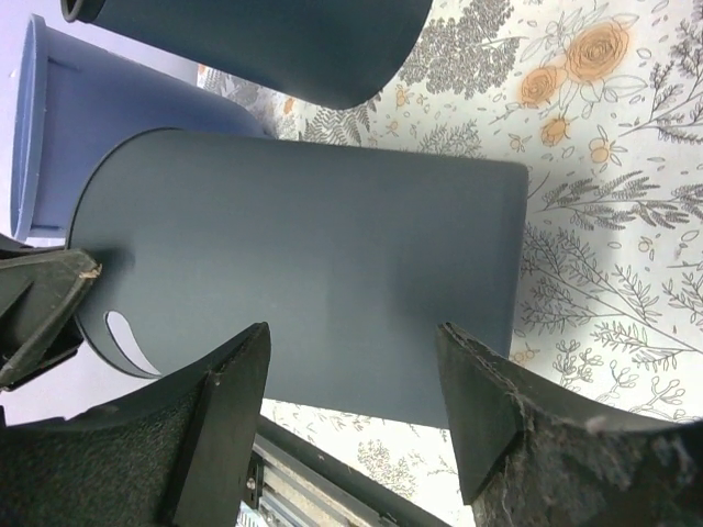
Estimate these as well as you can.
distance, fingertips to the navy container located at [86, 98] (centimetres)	42
